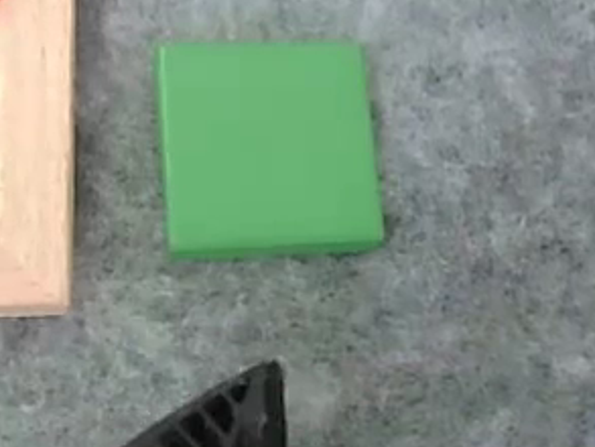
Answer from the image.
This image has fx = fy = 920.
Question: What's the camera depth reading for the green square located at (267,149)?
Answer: 15.4 cm

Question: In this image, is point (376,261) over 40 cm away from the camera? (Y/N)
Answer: N

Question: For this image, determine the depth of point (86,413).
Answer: 14.7 cm

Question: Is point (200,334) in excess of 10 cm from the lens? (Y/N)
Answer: Y

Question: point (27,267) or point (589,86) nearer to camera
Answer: Point (27,267)

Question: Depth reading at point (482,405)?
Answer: 15.8 cm

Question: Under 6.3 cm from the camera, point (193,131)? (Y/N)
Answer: N

